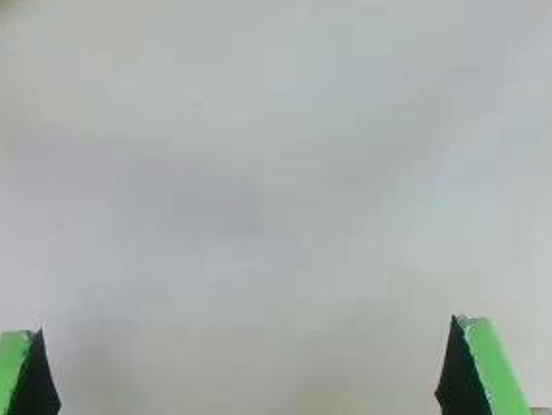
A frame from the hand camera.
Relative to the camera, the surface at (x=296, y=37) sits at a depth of 24 cm.
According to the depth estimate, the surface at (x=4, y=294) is 24 cm from the camera.
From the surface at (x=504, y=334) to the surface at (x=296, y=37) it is 12 cm.
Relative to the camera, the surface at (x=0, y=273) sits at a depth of 24 cm.
